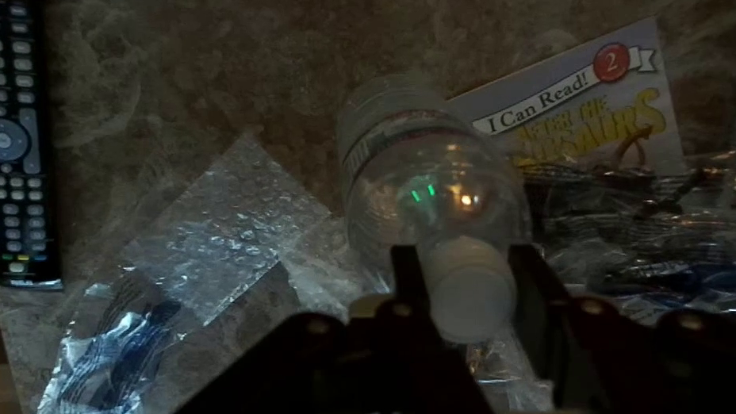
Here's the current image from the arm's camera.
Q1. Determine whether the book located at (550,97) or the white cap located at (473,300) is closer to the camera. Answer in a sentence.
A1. Checking the book located at (550,97) against the white cap located at (473,300), the one with less depth is the white cap.

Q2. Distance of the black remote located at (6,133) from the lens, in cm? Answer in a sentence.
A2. The black remote located at (6,133) lies at roughly 35.8 centimeters from the camera.

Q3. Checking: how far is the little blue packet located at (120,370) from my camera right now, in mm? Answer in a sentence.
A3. The distance from the camera to the little blue packet located at (120,370) is 407 millimeters.

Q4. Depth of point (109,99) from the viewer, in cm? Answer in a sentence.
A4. The camera is separated from point (109,99) by 37.8 centimeters.

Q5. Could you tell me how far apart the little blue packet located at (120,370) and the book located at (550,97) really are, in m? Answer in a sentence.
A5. The straight-line distance between the little blue packet located at (120,370) and the book located at (550,97) is 0.353 meters.

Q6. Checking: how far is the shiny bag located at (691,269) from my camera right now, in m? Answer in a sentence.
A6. The distance from the camera to the shiny bag located at (691,269) is 0.387 meters.

